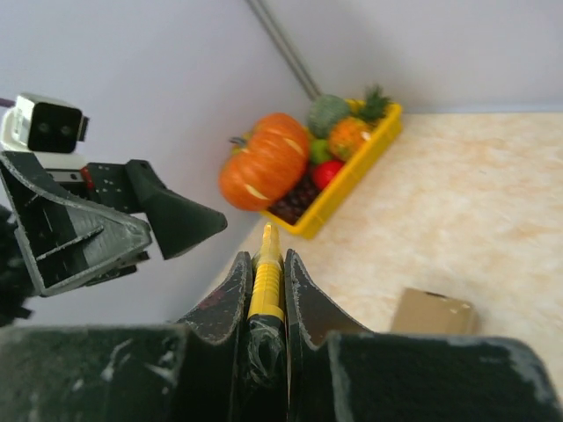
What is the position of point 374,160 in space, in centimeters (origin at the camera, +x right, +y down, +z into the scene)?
(20.7, -11.9, 76.9)

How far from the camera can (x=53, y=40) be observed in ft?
1.997

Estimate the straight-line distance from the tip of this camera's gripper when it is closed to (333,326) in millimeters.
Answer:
76

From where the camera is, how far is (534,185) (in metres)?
0.538

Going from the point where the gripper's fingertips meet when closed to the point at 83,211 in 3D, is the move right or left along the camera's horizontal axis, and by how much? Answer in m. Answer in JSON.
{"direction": "left", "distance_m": 0.120}

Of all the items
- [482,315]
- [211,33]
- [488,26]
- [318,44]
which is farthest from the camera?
[318,44]

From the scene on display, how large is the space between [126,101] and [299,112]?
0.462 m

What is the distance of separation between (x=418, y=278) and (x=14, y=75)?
764 millimetres

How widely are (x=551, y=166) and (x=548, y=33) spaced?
202 millimetres

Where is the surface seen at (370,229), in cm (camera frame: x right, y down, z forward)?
(17.4, 3.1, 67.3)

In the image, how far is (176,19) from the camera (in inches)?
28.57

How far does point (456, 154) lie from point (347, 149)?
212 millimetres

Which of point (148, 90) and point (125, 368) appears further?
point (148, 90)

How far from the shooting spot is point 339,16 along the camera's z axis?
0.723 meters

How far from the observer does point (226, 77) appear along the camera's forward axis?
821 millimetres

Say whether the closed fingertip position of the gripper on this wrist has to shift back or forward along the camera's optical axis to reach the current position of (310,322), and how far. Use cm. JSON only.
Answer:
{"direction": "back", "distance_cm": 7.1}

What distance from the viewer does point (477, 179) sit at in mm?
602

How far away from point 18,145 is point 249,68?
0.669 metres

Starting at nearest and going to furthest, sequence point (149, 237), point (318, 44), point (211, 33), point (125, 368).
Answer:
point (125, 368), point (149, 237), point (211, 33), point (318, 44)

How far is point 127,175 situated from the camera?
0.317 meters

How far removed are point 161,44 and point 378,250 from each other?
0.610 meters

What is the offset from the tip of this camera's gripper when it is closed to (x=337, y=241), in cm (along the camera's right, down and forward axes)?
(11.8, 3.6, 55.6)

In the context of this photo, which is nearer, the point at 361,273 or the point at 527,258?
the point at 527,258

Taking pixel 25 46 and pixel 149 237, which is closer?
pixel 149 237

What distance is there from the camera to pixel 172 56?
0.738m

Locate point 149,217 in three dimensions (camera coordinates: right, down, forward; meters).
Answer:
(-0.117, 0.003, 0.307)

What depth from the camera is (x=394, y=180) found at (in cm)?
71.4
